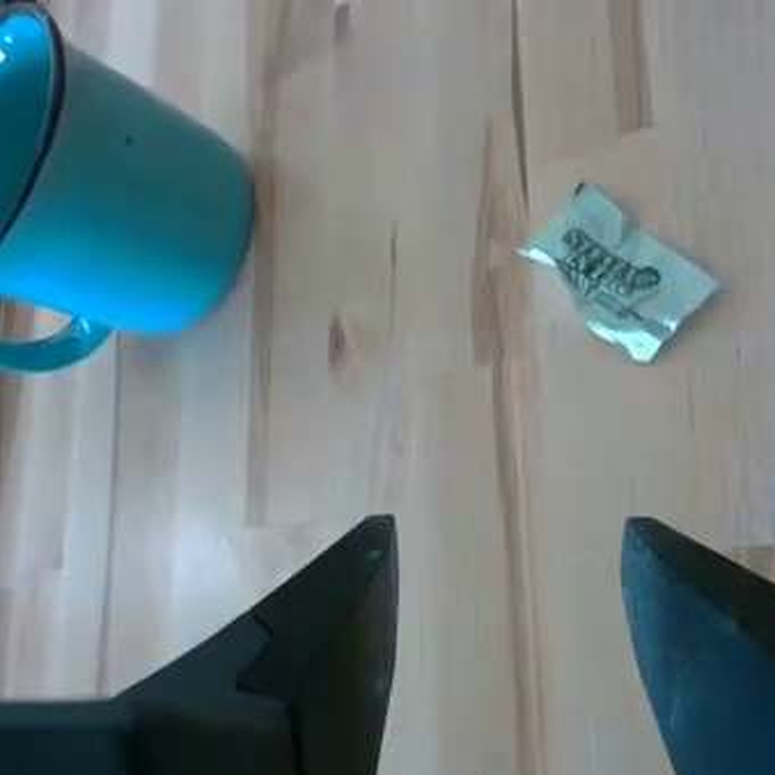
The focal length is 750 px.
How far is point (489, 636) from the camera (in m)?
0.226
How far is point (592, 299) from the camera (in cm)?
22.0
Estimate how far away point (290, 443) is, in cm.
28.8
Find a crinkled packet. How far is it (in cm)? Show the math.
Position in the image: (638, 287)
Edges: (580, 311), (650, 234)
Size in the image = √((650 − 580)² + (311 − 234)²) = 104 px
True size ≈ 3.0 cm
Distance = focal length × true size / size in the image = 750 × 3.0 / 104 = 21.6 cm
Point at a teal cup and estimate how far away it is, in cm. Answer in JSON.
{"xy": [79, 193], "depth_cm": 25.7}
